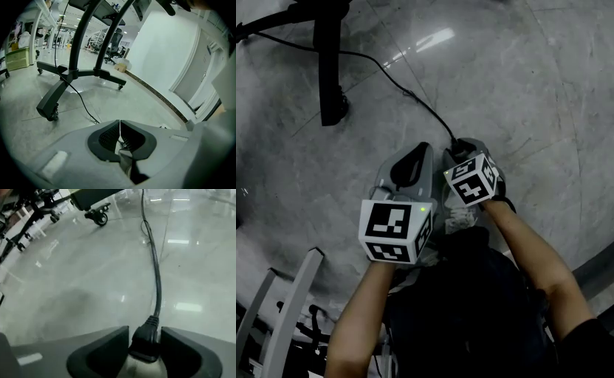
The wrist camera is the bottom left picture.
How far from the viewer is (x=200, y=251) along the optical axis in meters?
0.12

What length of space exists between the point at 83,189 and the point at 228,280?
1.062 feet

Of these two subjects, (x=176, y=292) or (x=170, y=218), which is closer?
(x=176, y=292)

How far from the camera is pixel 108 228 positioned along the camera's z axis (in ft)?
0.84

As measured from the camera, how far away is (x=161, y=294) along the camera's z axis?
0.371 feet

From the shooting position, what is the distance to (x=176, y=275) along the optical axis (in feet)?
0.38

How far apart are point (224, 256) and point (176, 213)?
168mm

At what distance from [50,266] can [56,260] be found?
0.03 meters

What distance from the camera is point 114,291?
142 mm

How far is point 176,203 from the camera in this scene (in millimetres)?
220

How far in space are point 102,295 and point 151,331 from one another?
0.08 metres

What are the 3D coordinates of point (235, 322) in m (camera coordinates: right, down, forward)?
(0.117, 0.045, 0.060)

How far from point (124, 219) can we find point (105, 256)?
0.14m

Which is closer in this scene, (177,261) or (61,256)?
(177,261)

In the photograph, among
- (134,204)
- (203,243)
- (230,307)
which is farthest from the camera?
(134,204)

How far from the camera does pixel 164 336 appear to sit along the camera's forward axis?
0.09 metres

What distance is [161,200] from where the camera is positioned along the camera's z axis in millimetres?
261

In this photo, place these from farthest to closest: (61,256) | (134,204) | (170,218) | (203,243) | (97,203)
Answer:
(97,203), (134,204), (61,256), (170,218), (203,243)

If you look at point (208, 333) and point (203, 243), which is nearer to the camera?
point (208, 333)

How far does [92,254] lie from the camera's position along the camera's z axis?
213mm

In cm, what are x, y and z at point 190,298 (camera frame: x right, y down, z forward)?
(8.0, 1.8, 9.6)

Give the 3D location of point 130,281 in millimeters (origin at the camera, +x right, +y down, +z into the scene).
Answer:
(16, -2, 140)

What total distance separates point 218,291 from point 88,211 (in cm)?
30.8
